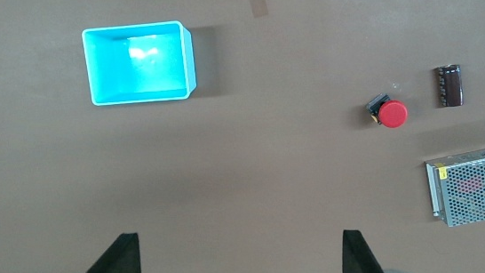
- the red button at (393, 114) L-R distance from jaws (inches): right by 7.4
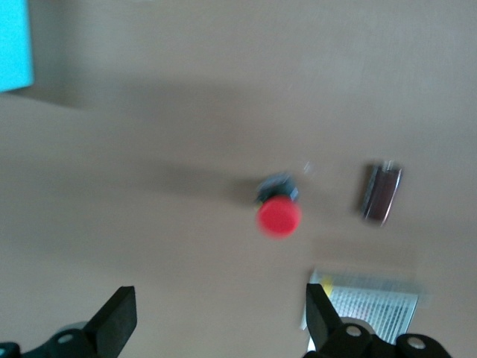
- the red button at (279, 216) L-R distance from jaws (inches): right by 1.8
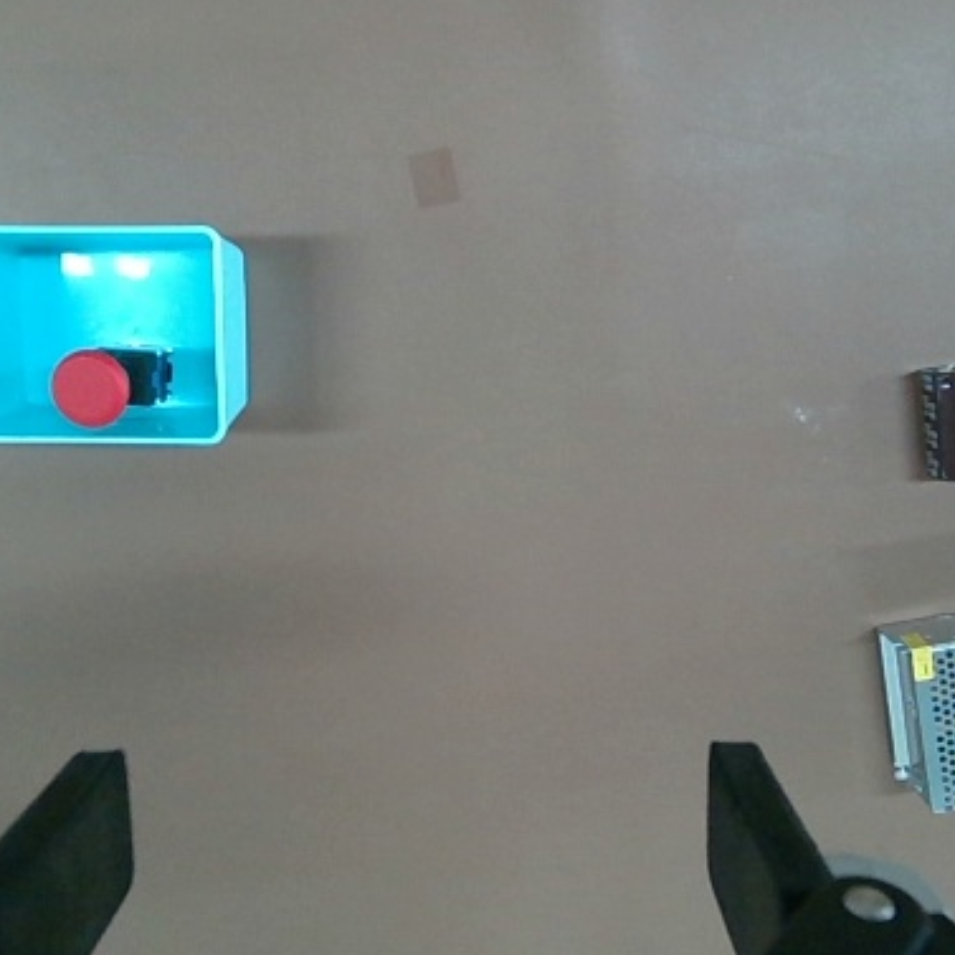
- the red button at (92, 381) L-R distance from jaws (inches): left by 7.2
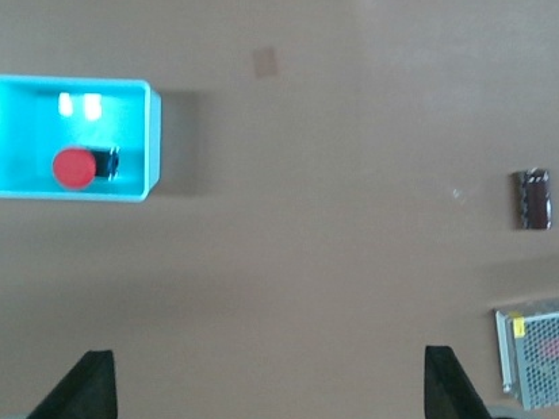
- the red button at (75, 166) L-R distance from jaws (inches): left by 7.7
